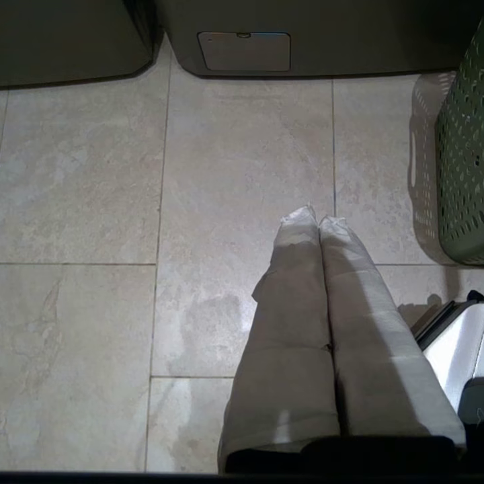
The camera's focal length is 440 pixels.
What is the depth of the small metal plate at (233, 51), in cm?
83.5
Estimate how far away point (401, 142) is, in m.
0.88
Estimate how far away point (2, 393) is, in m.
0.83
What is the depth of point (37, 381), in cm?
82.9
